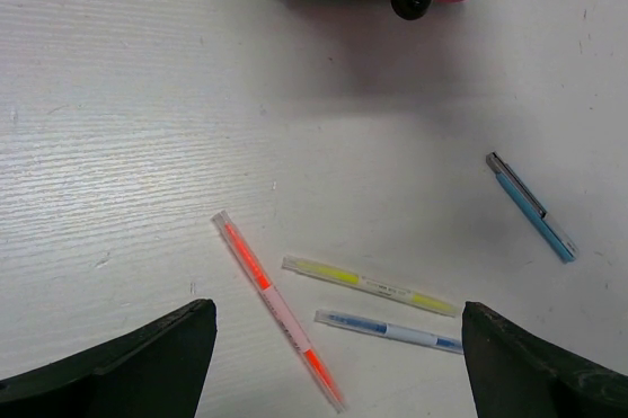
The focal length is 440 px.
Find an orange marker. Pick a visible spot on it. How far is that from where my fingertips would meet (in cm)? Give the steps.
Where the fingertips would meet: pixel (336, 311), depth ≈ 14.9 cm
Orange marker: pixel (272, 296), depth ≈ 27.6 cm
Ahead = object depth - fingertip depth = 27.6 - 14.9 = 12.7 cm
Right of the fingertips ≈ -4.4 cm
Down from the fingertips ≈ 0.5 cm
Distance = √(ahead² + right² + down²) = √(12.7² + (-4.4)² + 0.5²) = 13.4 cm
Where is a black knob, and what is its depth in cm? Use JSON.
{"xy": [414, 6], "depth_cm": 31.1}
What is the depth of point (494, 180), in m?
0.40
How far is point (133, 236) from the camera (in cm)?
24.4
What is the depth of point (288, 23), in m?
0.30
